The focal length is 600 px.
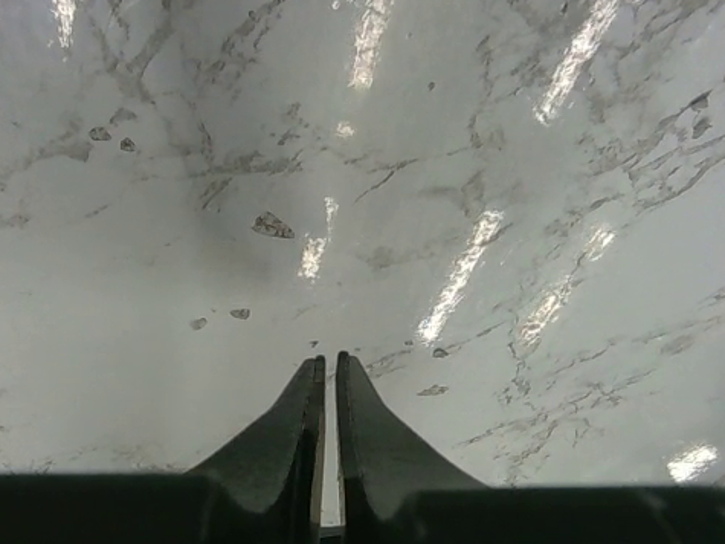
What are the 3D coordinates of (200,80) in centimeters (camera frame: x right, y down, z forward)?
(-3.0, -3.6, 11.2)

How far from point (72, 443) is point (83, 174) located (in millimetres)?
121

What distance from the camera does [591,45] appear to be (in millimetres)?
122

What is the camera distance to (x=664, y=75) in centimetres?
13.1

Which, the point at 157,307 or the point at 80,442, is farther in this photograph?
the point at 80,442

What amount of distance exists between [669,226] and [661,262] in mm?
16

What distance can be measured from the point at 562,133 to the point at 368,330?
0.079m

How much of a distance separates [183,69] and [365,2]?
1.38 inches

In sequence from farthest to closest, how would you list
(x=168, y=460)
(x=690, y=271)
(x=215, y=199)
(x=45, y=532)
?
(x=168, y=460) > (x=690, y=271) > (x=215, y=199) > (x=45, y=532)

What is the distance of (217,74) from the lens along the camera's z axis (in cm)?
11.1

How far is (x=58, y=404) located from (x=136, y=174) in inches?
3.83

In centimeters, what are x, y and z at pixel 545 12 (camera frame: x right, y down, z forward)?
(3.4, -4.9, 11.5)

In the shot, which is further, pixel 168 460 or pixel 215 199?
pixel 168 460

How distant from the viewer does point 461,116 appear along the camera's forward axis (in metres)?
0.129

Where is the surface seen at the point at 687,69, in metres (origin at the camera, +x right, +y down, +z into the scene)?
(0.069, -0.043, 0.132)

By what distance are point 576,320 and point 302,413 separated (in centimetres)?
12.6

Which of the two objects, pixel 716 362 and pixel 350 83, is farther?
pixel 716 362

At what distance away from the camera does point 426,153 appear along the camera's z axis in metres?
0.135

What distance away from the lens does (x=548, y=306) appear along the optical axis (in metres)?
0.190

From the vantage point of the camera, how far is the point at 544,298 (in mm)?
187

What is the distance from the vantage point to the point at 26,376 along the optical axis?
0.553 ft

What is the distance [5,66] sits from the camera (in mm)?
102

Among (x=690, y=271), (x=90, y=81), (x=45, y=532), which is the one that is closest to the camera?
(x=45, y=532)
